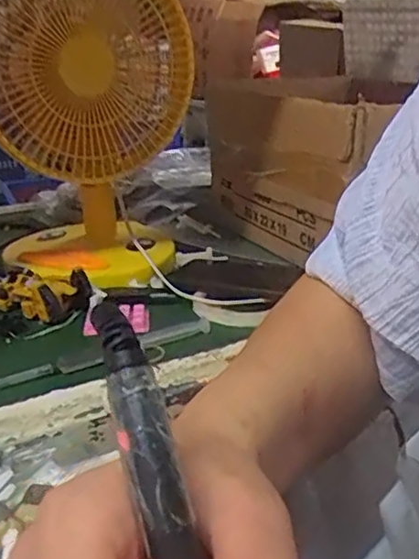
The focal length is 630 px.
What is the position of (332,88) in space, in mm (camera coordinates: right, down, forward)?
(258, -399, 1348)

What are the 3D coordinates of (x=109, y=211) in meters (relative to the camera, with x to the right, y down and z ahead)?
(-0.124, -0.084, 0.793)

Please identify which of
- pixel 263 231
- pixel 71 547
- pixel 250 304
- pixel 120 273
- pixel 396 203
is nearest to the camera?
pixel 71 547

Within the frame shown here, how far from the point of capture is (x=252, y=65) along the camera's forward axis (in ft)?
6.201

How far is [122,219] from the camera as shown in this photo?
0.790 meters

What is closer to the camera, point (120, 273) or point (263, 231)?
point (120, 273)

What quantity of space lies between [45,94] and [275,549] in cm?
53.2

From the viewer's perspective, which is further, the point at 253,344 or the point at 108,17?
the point at 108,17

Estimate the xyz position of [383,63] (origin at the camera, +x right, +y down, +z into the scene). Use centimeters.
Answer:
(32.3, -39.8, 119.3)

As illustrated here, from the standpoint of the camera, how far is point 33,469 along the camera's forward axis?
0.398 m

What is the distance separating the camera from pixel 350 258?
33.4cm

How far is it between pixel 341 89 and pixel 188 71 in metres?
0.778

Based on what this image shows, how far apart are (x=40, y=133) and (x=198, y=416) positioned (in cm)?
42.9

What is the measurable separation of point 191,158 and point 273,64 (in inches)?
36.87

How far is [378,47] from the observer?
1.190 metres

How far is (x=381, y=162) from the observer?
1.104 ft

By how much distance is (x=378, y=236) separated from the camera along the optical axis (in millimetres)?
327

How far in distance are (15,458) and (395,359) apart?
0.802 feet

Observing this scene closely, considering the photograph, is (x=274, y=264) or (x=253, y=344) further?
(x=274, y=264)

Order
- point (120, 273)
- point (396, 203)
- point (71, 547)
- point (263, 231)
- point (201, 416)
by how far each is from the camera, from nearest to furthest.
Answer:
1. point (71, 547)
2. point (201, 416)
3. point (396, 203)
4. point (120, 273)
5. point (263, 231)

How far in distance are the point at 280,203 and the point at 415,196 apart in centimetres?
42.5

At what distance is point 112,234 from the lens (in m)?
0.775

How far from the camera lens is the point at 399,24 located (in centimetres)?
113.8
